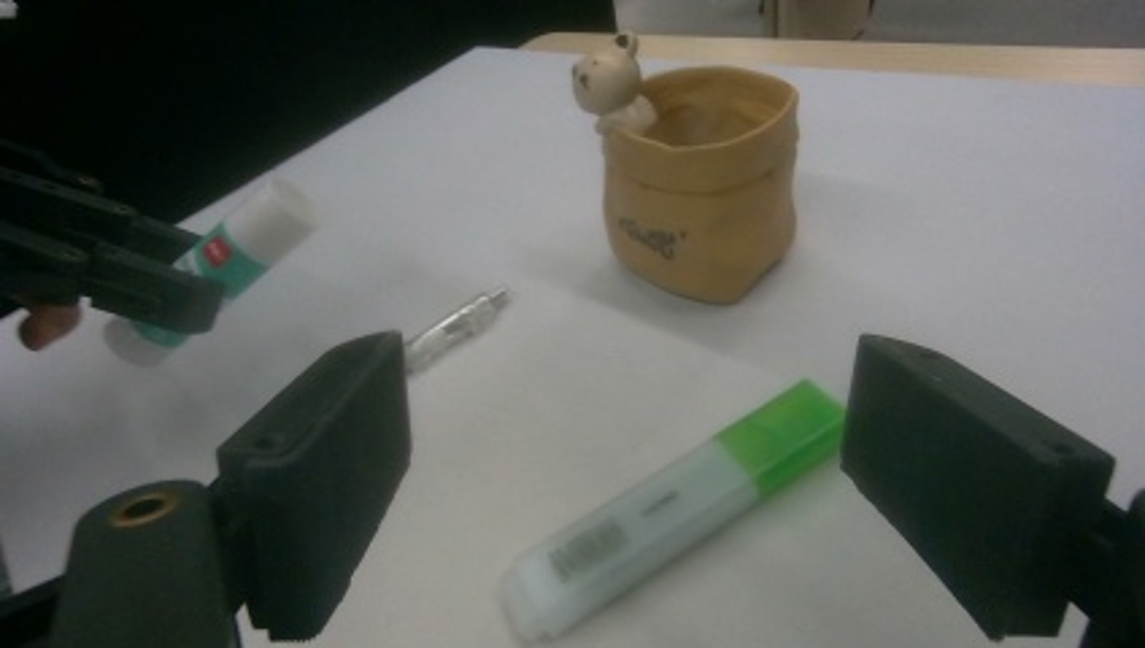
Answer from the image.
**Width of the highlighter at (606, 552) greater than 0.04 m?**
no

**I'm trying to tell which is farther from the camera, the highlighter at (606, 552) or the tan cup.**
the tan cup

**To pick up the tan cup, how wide is it across? A rough figure will do.**
around 0.07 m

**If you measured the highlighter at (606, 552) with a tape, what would you get along its longest side? A rough figure will do.**
around 0.12 m

